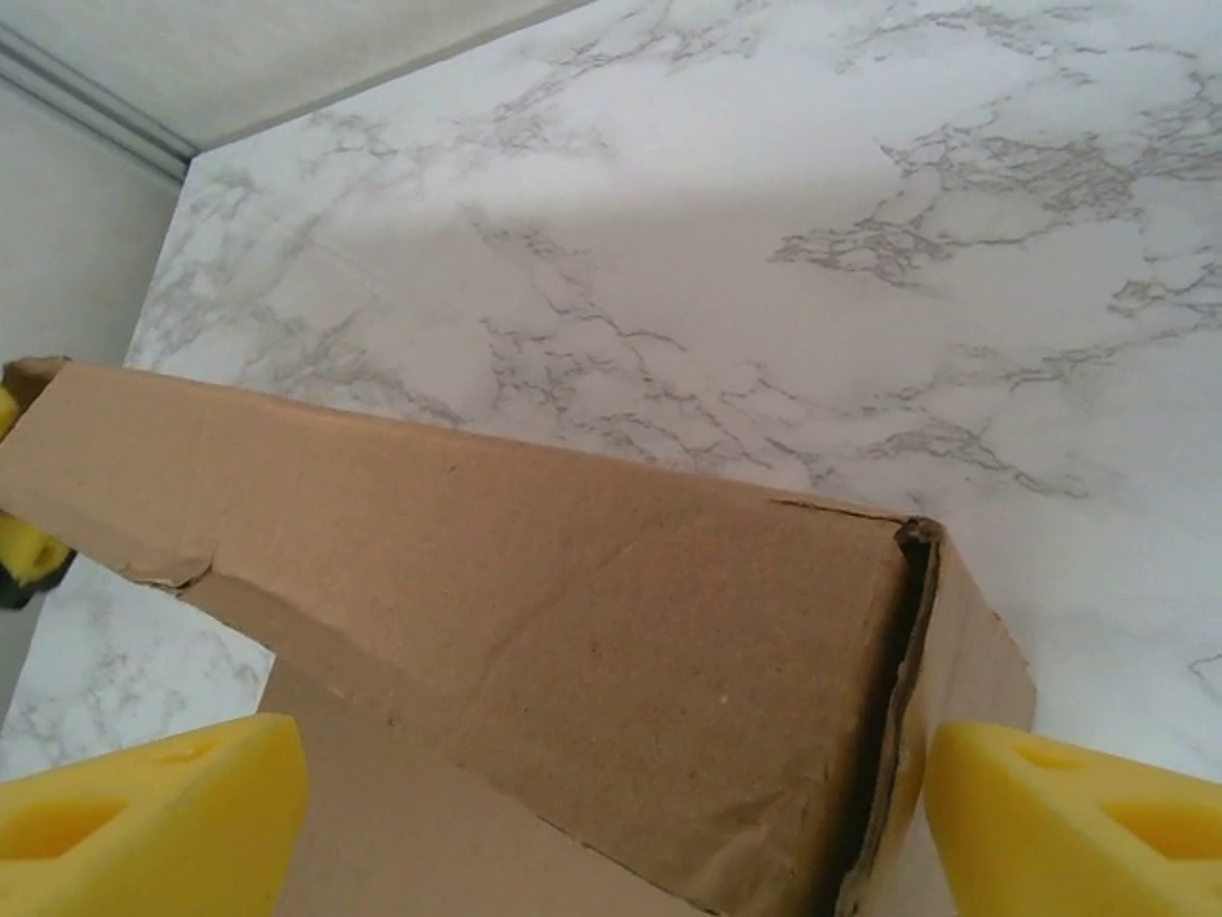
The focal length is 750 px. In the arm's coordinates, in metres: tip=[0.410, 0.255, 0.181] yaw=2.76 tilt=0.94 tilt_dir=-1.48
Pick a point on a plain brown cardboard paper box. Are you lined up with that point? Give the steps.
Plain brown cardboard paper box: pixel (592, 686)
Going straight down, the gripper lands at: (622, 755)
Error right in the picture: about -0.005 m
Error up in the picture: about 0.009 m
Picture right, in the arm's axes = (cos(yaw), sin(yaw)) = (cos(2.76), sin(2.76)) = (-0.928, 0.372)
Picture up, in the arm's axes = (-sin(yaw), cos(yaw)) = (-0.372, -0.928)
Move = error right * picture right + error up * picture up = -0.005 * (-0.928, 0.372) + 0.009 * (-0.372, -0.928) = (0.001, -0.010) m
New position = tip + move = (0.410, 0.255) + (0.001, -0.010) = (0.411, 0.245) m
Distance to move = sqrt(0.001^2 + (-0.010)^2) = 0.010 m
Lined up (within 0.02 m)? 0.010 < 0.02, so yes
